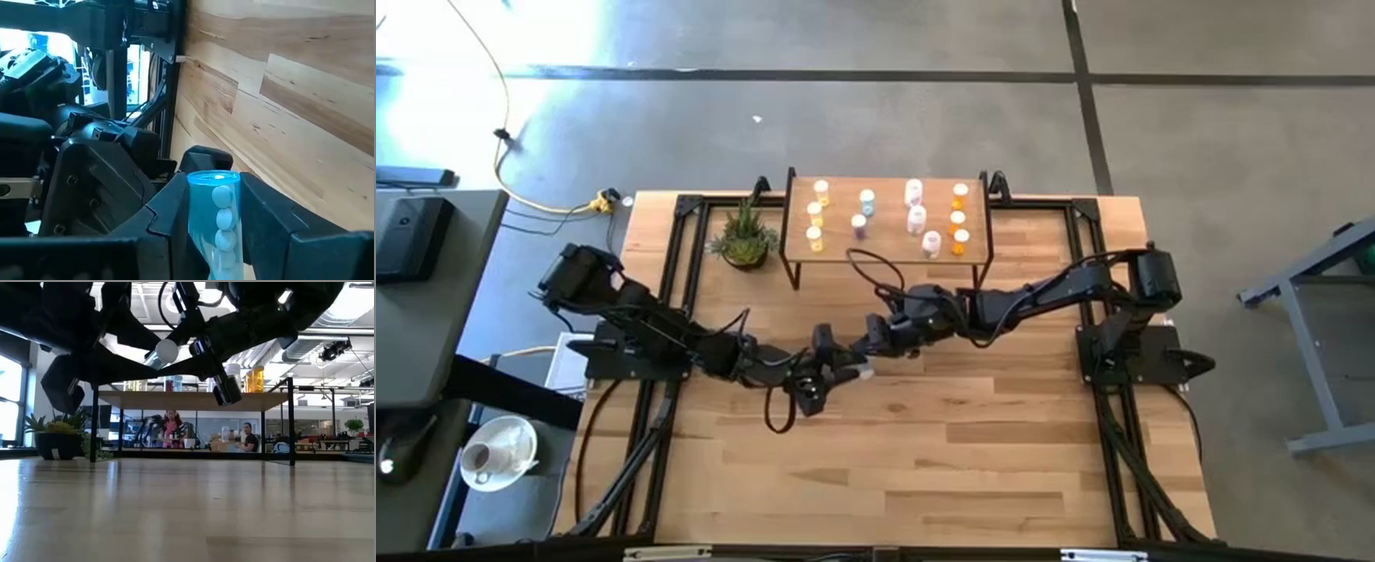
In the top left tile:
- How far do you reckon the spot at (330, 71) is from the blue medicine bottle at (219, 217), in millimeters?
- 168 millimeters
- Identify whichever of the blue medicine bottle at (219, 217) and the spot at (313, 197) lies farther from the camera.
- the spot at (313, 197)
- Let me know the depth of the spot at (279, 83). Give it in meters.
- 0.251 meters
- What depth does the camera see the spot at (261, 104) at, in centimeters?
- 27.8 centimeters
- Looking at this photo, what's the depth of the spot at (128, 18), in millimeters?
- 399 millimeters
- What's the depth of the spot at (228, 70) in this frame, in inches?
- 12.9 inches
